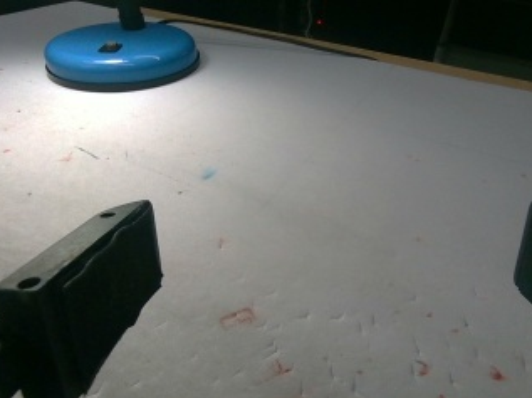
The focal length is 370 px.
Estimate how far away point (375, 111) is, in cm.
30.8
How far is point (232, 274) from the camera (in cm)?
16.7
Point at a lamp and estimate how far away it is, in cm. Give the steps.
Position in the image: (130, 54)
Edge pixels: (47, 45), (193, 45)
Size in pixels = 193 - 47 = 146 px
Real size ~ 13.0 cm
Distance = focal length * real size / size in pixels = 370 * 13.0 / 146 = 32.9 cm
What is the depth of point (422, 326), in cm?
15.1
